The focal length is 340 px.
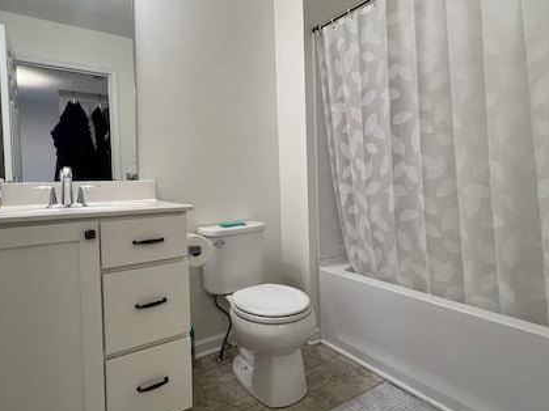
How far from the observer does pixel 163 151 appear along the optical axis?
1705mm

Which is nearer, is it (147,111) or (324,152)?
(147,111)

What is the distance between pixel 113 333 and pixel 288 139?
1352mm

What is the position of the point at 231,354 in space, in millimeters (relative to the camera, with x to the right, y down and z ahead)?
(-232, 799, 1879)

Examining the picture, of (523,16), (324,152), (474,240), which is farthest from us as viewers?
(324,152)

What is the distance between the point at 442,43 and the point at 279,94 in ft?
3.21

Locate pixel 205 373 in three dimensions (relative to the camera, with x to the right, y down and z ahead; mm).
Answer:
(-339, 822, 1714)

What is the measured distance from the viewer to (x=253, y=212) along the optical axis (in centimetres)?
201

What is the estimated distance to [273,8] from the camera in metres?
2.03

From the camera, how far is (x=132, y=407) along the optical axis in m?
1.18

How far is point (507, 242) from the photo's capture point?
1.18m

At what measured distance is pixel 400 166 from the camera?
5.06ft

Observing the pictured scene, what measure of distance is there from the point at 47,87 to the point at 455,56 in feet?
5.60

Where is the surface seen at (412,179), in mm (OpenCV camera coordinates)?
(620, -119, 1498)

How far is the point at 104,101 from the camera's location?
1561 mm

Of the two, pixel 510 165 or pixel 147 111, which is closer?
pixel 510 165

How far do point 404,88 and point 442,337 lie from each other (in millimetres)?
1071

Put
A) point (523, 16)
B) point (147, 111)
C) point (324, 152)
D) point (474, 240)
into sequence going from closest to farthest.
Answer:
point (523, 16) < point (474, 240) < point (147, 111) < point (324, 152)

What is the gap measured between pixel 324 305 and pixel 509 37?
150 centimetres

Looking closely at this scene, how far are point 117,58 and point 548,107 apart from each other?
5.72 ft

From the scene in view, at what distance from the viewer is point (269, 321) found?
137cm

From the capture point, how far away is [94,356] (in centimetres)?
111

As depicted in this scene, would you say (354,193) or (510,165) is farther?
(354,193)
